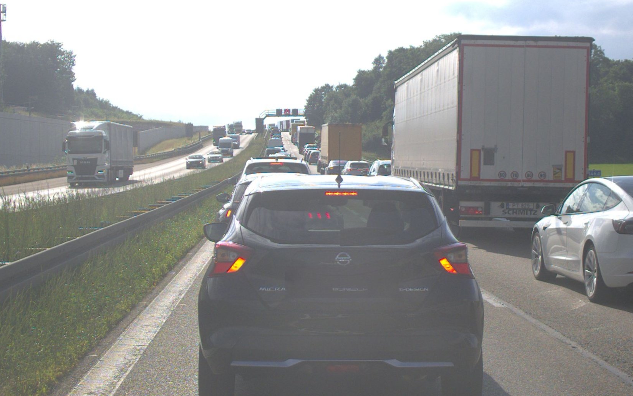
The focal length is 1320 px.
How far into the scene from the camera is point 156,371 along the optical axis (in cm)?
984

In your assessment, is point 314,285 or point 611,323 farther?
point 611,323

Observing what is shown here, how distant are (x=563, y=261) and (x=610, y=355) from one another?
6200 millimetres

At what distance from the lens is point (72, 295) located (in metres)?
10.9

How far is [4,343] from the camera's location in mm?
8381

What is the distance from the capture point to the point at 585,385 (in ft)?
31.0

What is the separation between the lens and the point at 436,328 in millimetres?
7446

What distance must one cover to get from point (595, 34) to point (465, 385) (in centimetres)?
1868

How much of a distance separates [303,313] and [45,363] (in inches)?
110

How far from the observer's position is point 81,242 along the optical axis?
14.0 metres

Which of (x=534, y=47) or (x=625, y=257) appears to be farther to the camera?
(x=534, y=47)

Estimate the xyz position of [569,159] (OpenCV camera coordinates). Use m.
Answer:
(4.81, -0.72, 25.11)

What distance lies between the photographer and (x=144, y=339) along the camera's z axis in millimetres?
11545

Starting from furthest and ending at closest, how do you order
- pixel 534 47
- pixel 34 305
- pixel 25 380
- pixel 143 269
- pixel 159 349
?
1. pixel 534 47
2. pixel 143 269
3. pixel 159 349
4. pixel 34 305
5. pixel 25 380

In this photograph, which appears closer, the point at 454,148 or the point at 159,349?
the point at 159,349

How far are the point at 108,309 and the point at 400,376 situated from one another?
6220mm

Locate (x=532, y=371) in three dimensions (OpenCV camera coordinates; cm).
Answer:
(163, 130, 998)

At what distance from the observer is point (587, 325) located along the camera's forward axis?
13.0 m

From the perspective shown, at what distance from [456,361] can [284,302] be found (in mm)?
1018

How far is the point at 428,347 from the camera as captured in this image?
24.3 feet

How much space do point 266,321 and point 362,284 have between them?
58 cm

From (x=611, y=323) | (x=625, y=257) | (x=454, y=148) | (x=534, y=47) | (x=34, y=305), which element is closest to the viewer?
(x=34, y=305)

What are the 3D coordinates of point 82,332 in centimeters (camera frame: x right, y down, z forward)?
(-193, 110, 1081)
